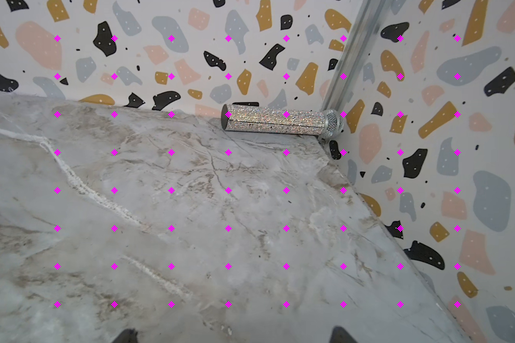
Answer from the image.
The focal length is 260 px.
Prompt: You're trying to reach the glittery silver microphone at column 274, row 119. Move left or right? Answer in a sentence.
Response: I'd say right.

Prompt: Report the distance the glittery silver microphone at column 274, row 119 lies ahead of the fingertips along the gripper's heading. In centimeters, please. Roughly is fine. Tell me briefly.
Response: 37 centimetres along the approach axis.

